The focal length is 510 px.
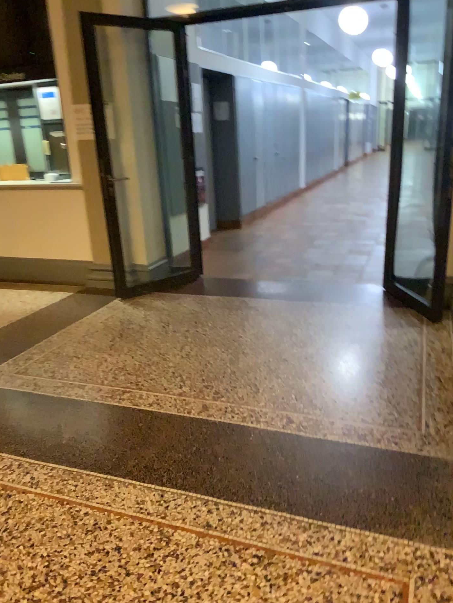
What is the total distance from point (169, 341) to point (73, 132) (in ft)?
7.67

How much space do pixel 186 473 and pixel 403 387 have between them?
52.5 inches

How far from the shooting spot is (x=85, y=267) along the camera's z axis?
4.91 m

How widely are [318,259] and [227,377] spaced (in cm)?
227

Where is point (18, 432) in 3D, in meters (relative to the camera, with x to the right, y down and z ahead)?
(-1.04, 0.65, 2.56)

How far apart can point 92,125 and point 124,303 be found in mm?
1685

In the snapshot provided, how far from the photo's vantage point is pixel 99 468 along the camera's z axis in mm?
2230

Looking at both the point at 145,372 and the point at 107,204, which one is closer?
the point at 145,372

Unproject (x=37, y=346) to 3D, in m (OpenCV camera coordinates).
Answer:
(-1.33, 0.32, 3.62)

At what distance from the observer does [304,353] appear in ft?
10.8

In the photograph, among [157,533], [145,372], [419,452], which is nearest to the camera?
[157,533]

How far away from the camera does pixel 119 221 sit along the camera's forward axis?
4.56 meters

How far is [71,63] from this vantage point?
4478mm

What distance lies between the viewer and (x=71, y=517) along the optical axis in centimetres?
197

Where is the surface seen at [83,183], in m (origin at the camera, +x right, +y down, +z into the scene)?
(-1.35, -1.11, 4.80)

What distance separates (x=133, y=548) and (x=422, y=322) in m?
2.69

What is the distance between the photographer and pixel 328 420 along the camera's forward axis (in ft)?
8.36

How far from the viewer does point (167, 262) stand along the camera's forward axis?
4940mm

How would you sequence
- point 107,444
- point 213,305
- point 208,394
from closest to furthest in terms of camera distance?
point 107,444
point 208,394
point 213,305

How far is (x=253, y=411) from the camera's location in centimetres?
267

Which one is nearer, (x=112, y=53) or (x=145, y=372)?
(x=145, y=372)

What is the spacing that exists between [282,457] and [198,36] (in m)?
4.02

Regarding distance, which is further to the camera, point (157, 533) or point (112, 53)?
point (112, 53)
